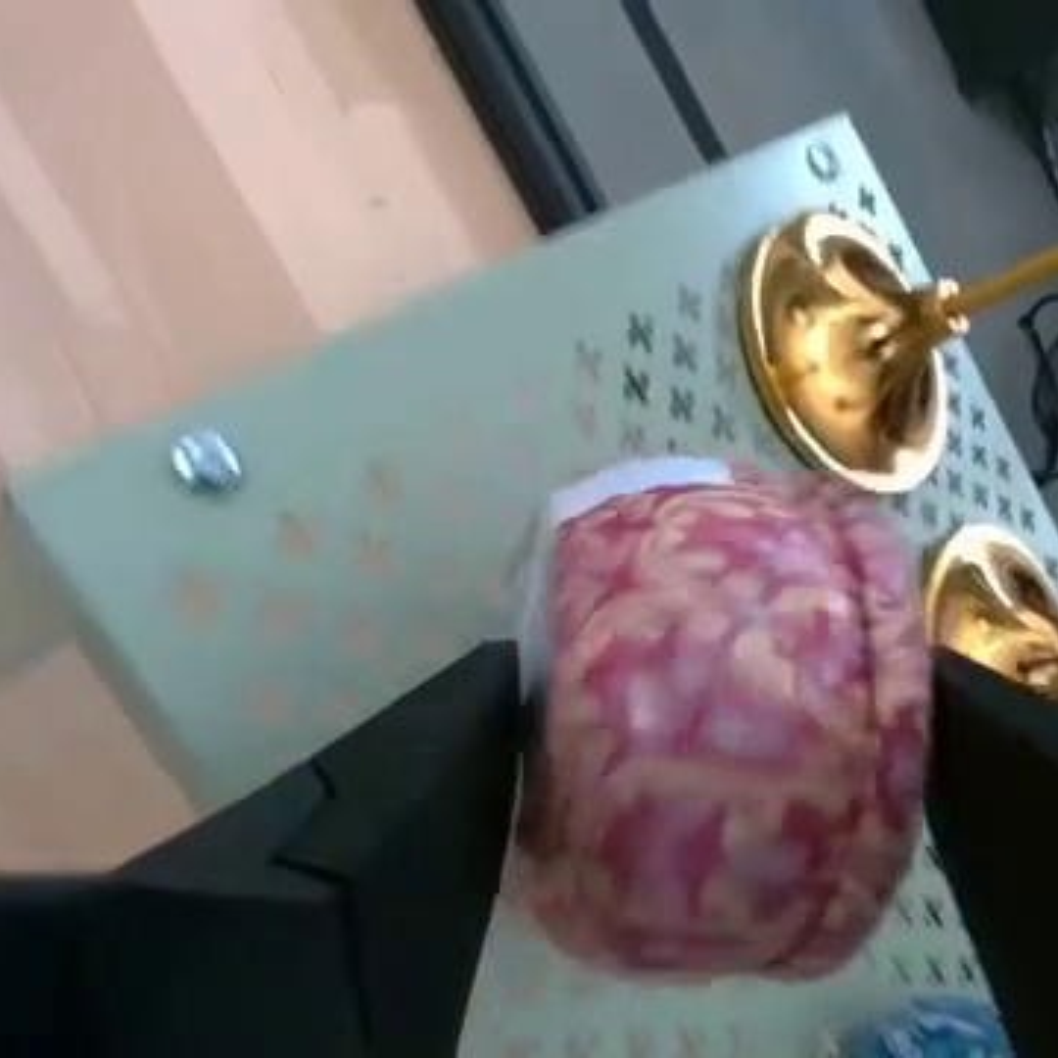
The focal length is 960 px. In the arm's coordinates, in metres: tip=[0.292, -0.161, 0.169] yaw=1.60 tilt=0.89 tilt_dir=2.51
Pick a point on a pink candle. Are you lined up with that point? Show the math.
Pink candle: at (730, 733)
Where the gripper would land if it went straight down: (247, 758)
Offset right in the picture ≈ -0.019 m (as if seen from straight overhead; perspective puts the point's pixel right of the landing spot)
Offset up in the picture ≈ -0.008 m (as if seen from straight overhead; perspective puts the point's pixel above the landing spot)
Picture right, in the arm's axes = (cos(yaw), sin(yaw)) = (cos(1.60), sin(1.60)) = (-0.029, 1.000)
Picture up, in the arm's axes = (-sin(yaw), cos(yaw)) = (-1.000, -0.029)
Move = offset right × picture right + offset up × picture up = -0.019 × (-0.029, 1.000) + (-0.008) × (-1.000, -0.029) = (0.009, -0.019) m
Goal = tip + move = (0.292, -0.161) + (0.009, -0.019) = (0.301, -0.180) m
Length of the move = √(0.009² + (-0.019)²) = 0.021 m
Lined up (within 0.02 m)? 0.021 ≥ 0.02, so no
